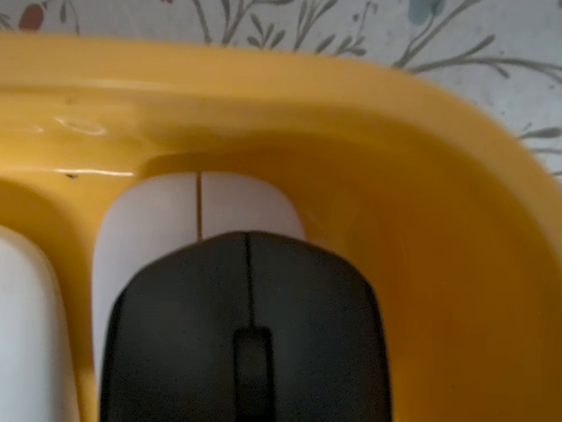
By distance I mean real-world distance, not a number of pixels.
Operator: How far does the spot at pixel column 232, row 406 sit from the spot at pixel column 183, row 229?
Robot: about 40 mm
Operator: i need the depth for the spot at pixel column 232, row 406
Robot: about 70 mm
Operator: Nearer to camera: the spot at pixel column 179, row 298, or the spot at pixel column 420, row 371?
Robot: the spot at pixel column 179, row 298
